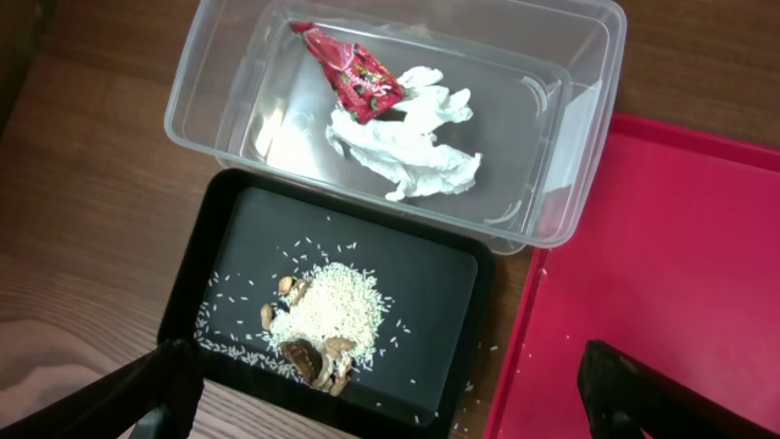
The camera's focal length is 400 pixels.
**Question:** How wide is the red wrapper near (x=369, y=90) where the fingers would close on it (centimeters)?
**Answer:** Something like 4.6 centimeters.

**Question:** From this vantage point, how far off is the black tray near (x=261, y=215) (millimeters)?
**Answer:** 393 millimeters.

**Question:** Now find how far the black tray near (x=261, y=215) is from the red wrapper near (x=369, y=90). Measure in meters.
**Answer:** They're about 0.160 meters apart.

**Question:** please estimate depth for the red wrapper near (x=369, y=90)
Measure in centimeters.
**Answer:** Somewhere near 36.2 centimeters.

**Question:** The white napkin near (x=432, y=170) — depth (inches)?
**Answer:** About 13.8 inches.

